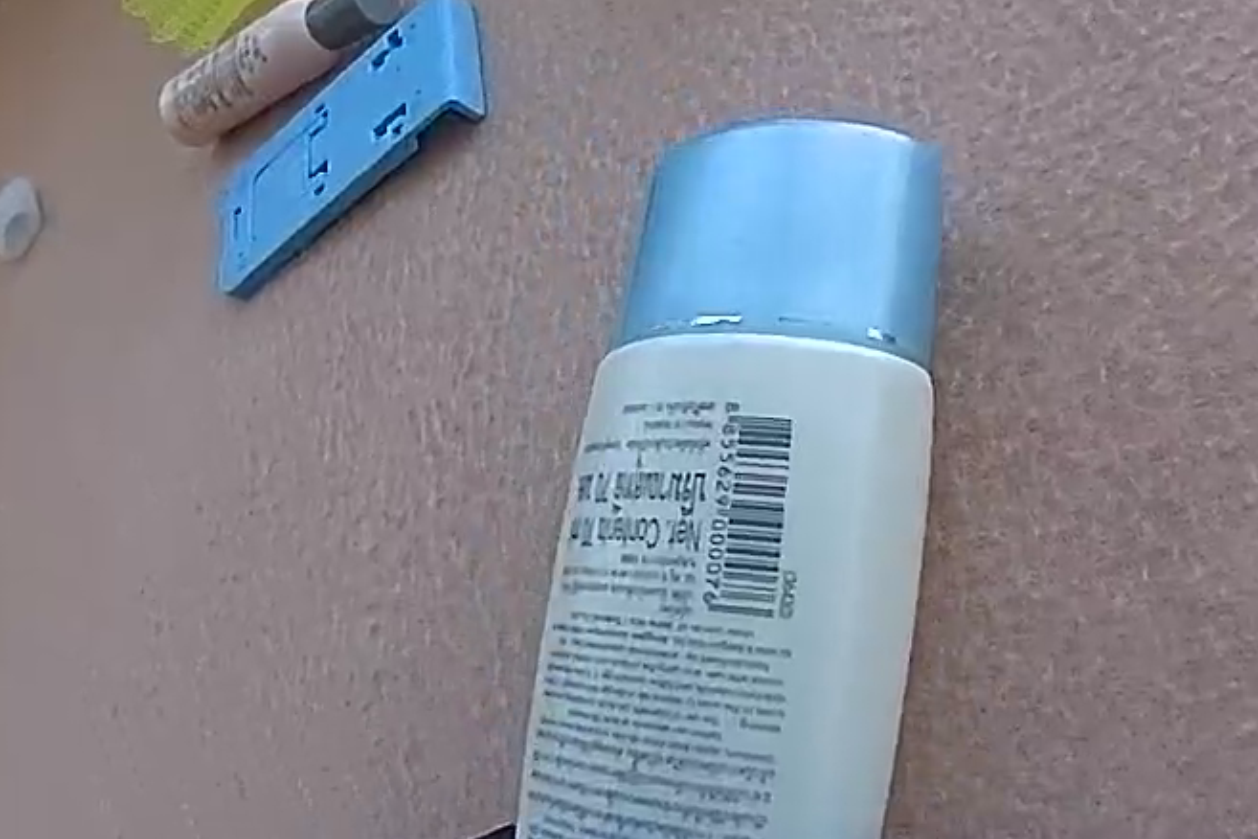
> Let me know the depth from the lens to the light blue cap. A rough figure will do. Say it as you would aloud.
Five inches
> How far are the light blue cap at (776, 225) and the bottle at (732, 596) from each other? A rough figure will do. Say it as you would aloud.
Two inches
